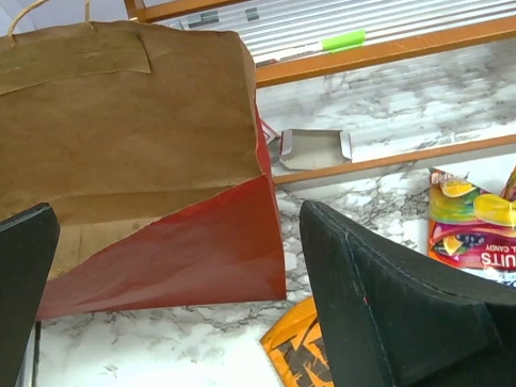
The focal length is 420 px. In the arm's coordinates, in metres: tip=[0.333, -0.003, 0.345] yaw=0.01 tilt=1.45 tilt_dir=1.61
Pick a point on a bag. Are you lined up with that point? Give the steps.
Bag: at (124, 124)
Going straight down, the gripper lands at: (255, 350)
Error right in the image ≈ -0.101 m
Error up in the image ≈ 0.185 m
Image right, in the arm's axes = (cos(yaw), sin(yaw)) = (cos(0.01), sin(0.01)) = (1.000, 0.010)
Image up, in the arm's axes = (-sin(yaw), cos(yaw)) = (-0.010, 1.000)
Move = error right × image right + error up × image up = -0.101 × (1.000, 0.010) + 0.185 × (-0.010, 1.000) = (-0.103, 0.184) m
New position = tip + move = (0.333, -0.003) + (-0.103, 0.184) = (0.230, 0.181) m
Length of the move = √((-0.103)² + 0.184²) = 0.211 m
Lined up (within 0.02 m)? 0.211 ≥ 0.02, so no
